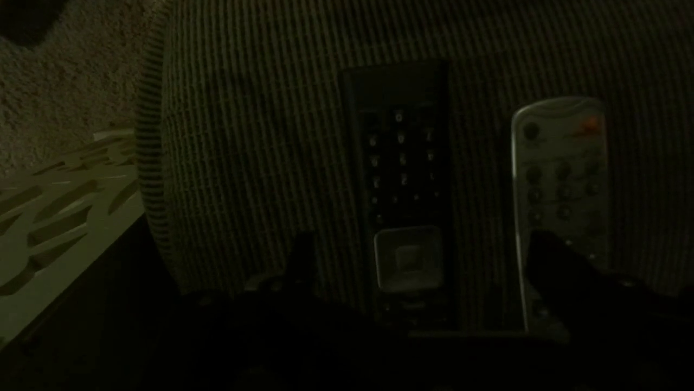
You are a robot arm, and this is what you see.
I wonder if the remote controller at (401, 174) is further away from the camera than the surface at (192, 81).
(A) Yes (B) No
(B) No
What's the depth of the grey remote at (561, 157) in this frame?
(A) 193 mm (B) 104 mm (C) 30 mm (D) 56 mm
(A) 193 mm
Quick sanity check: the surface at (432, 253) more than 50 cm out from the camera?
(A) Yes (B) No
(B) No
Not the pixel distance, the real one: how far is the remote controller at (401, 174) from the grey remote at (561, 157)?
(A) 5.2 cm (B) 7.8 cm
(B) 7.8 cm
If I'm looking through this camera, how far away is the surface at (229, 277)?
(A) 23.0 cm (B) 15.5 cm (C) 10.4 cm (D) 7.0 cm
(A) 23.0 cm
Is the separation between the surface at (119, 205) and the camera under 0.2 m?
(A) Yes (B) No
(B) No
